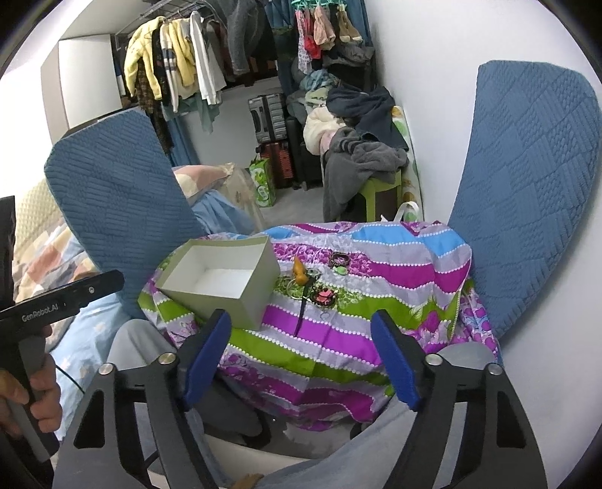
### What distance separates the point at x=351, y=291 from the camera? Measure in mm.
496 mm

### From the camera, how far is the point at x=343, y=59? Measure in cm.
117.9 cm

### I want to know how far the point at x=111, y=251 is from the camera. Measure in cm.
37.8 cm

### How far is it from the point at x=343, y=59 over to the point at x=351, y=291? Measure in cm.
158.7 cm

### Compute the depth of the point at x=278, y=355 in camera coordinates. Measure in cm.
40.1 cm

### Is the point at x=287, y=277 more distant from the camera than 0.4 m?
yes

